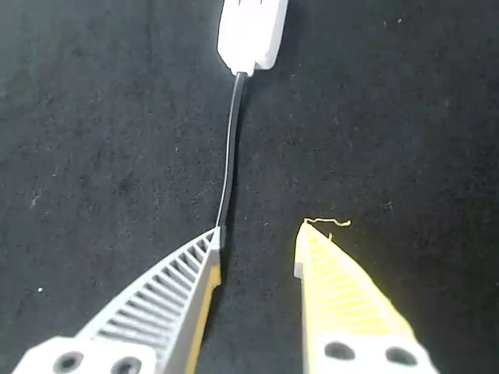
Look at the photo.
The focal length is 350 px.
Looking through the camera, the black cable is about 186 mm away.
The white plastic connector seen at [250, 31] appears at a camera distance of 179 mm.
